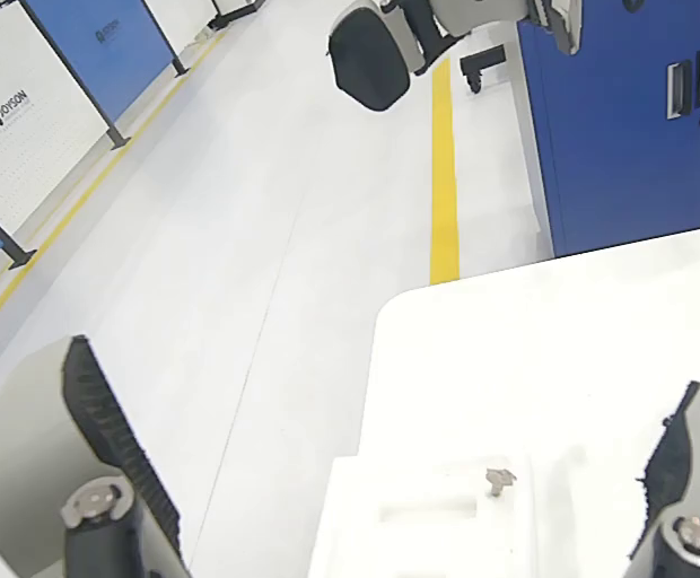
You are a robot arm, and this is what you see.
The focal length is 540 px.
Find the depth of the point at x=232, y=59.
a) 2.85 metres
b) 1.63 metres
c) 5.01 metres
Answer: c) 5.01 metres
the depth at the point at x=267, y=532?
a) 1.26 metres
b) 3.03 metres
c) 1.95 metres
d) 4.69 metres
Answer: a) 1.26 metres
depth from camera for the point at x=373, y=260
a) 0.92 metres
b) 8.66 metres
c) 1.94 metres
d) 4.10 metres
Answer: c) 1.94 metres
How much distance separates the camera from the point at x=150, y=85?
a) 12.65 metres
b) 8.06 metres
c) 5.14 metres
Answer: c) 5.14 metres
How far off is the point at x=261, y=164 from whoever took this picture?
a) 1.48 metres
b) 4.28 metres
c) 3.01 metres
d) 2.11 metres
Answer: c) 3.01 metres
